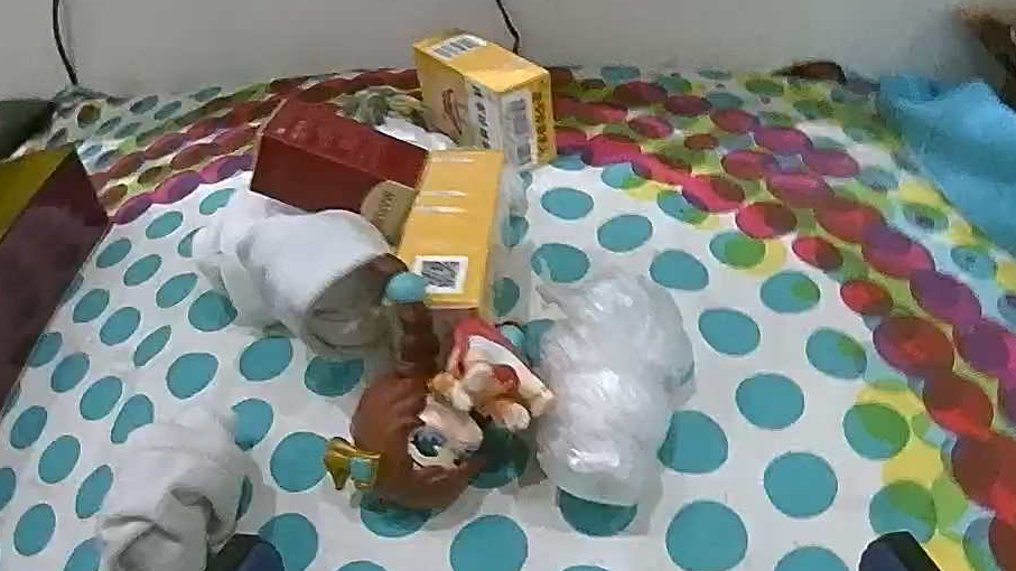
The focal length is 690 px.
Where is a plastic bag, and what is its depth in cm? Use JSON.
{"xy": [616, 362], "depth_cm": 20.3}
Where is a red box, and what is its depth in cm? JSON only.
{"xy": [317, 159], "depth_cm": 23.2}
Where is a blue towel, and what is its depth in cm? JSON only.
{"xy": [1008, 179], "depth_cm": 27.0}
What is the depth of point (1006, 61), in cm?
31.6
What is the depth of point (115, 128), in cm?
43.3
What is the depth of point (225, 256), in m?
0.249
